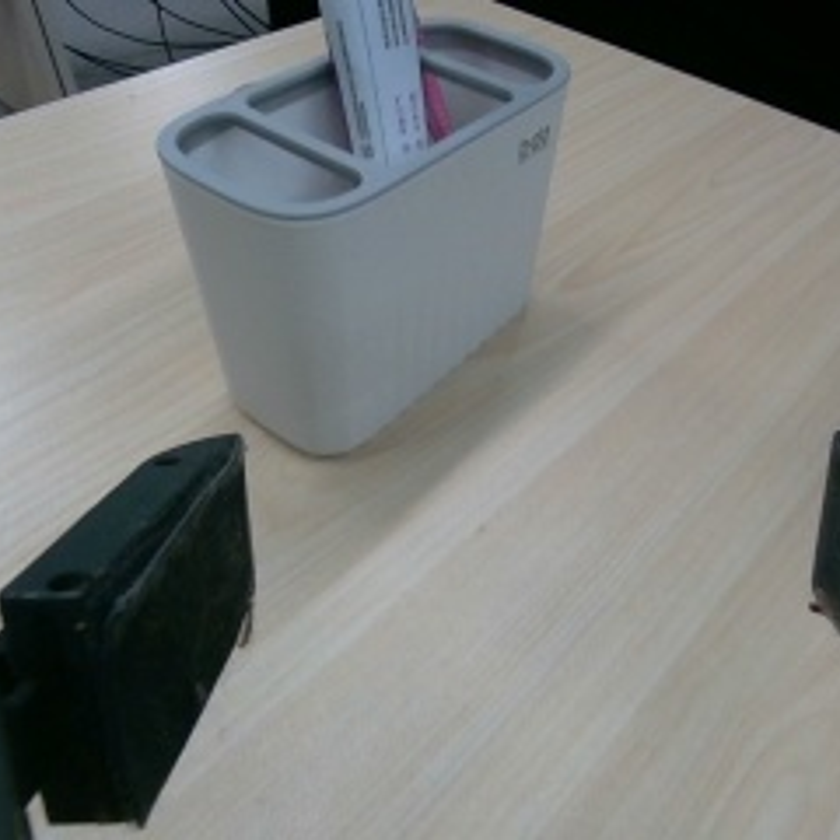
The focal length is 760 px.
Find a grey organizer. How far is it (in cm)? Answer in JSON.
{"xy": [355, 288], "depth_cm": 23.9}
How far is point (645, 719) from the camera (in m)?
0.235
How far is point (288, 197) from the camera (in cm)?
26.3
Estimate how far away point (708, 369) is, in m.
0.346
